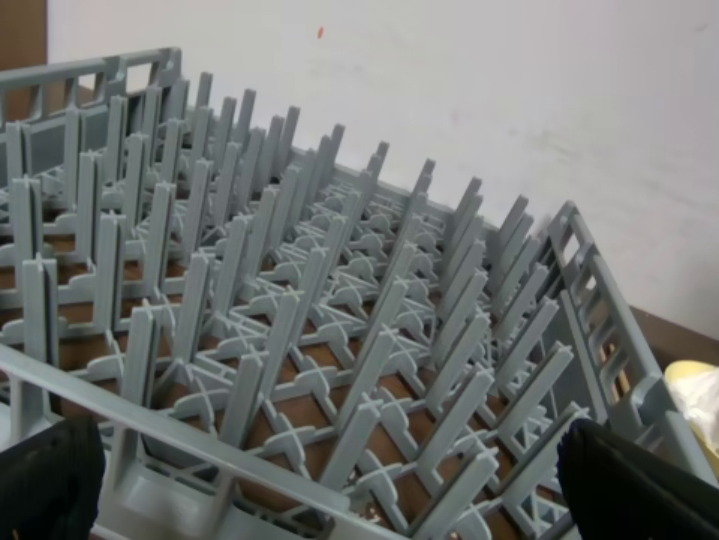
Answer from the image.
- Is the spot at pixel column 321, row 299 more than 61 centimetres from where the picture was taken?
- no
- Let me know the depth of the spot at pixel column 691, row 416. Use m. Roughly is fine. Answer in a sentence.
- In camera coordinates, the spot at pixel column 691, row 416 has a depth of 0.41 metres.
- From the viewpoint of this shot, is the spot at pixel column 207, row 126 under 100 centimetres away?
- yes
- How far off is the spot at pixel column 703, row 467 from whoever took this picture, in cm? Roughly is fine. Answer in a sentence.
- The z-distance from the camera to the spot at pixel column 703, row 467 is 24 centimetres.
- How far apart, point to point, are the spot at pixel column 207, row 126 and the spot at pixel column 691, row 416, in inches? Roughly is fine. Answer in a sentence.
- The real-world distance between the spot at pixel column 207, row 126 and the spot at pixel column 691, row 416 is approximately 21 inches.
